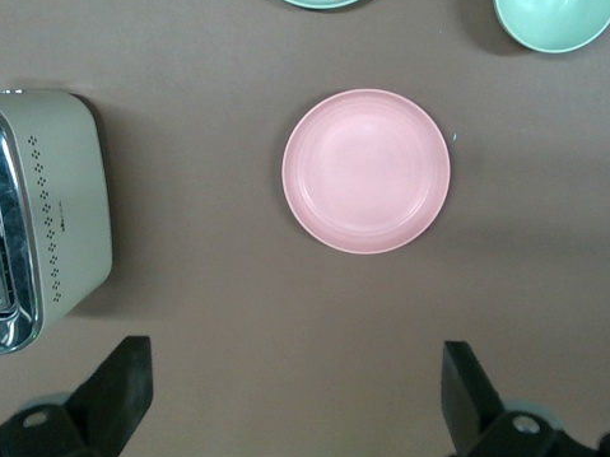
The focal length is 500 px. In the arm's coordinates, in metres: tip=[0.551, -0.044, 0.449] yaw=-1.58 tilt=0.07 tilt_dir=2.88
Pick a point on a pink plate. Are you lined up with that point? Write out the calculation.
Pink plate: pixel (366, 163)
Going straight down, the gripper lands at: (326, 176)
Gap right in the picture: about 0.048 m
Gap up in the picture: about 0.015 m
Picture right, in the arm's axes = (cos(yaw), sin(yaw)) = (cos(-1.58), sin(-1.58)) = (-0.009, -1.000)
Picture up, in the arm's axes = (-sin(yaw), cos(yaw)) = (1.000, -0.009)
Move = gap right * picture right + gap up * picture up = 0.048 * (-0.009, -1.000) + 0.015 * (1.000, -0.009) = (0.015, -0.048) m
New position = tip + move = (0.551, -0.044) + (0.015, -0.048) = (0.566, -0.092) m
Distance to move = sqrt(0.015^2 + (-0.048)^2) = 0.050 m
Lined up (within 0.02 m)? 0.050 >= 0.02, so no
